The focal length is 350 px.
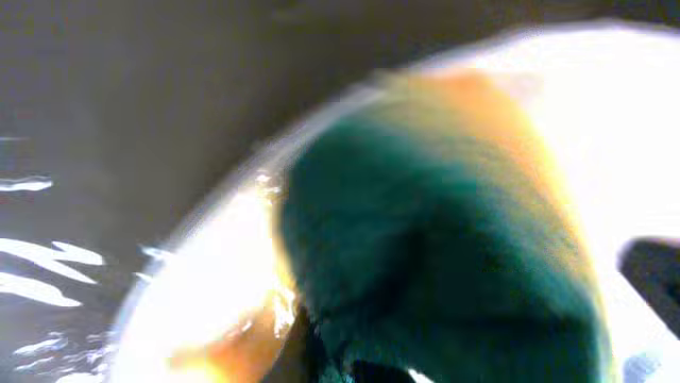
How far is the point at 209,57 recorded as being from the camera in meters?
0.070

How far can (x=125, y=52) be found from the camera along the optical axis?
6.6 centimetres

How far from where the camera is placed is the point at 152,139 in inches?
3.02

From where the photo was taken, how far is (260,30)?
69mm

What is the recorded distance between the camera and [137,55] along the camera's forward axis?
0.067 metres

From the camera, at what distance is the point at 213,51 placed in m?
0.069

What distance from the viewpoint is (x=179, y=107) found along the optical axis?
74 mm
